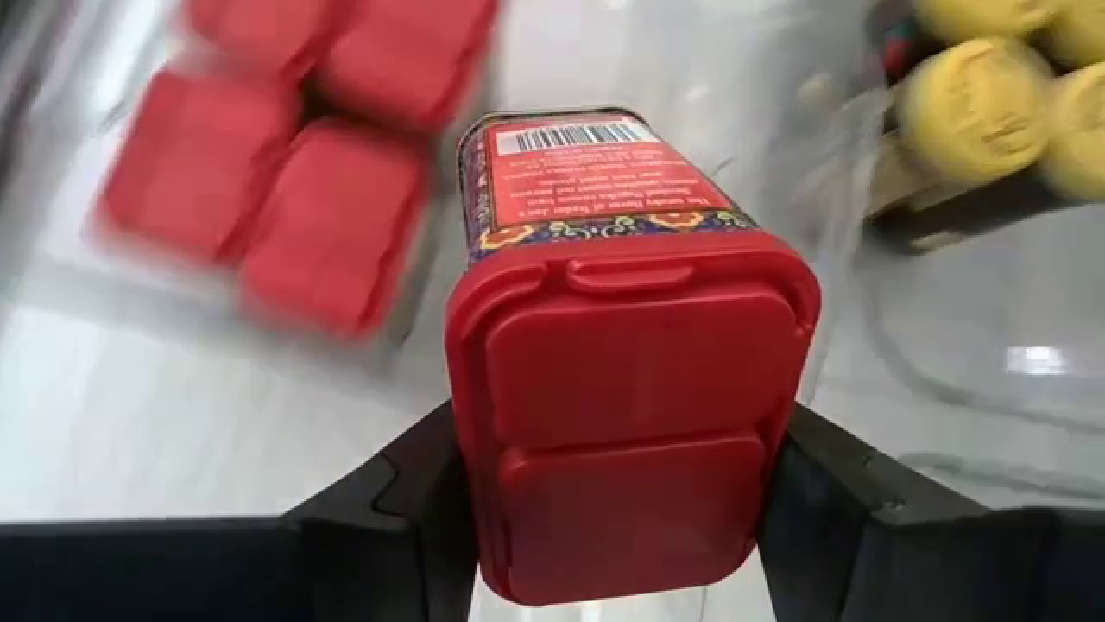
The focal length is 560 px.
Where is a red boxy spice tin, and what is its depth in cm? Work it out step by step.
Location: (631, 348)
Endpoints: (446, 356), (805, 356)
Size in pixels = 805 − 446 = 359 px
True size ≈ 4.6 cm
Depth = focal length × true size / size in pixels = 560 × 4.6 / 359 = 7.2 cm
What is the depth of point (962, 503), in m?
0.064
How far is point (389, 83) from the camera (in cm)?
19.1
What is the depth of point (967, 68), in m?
0.194
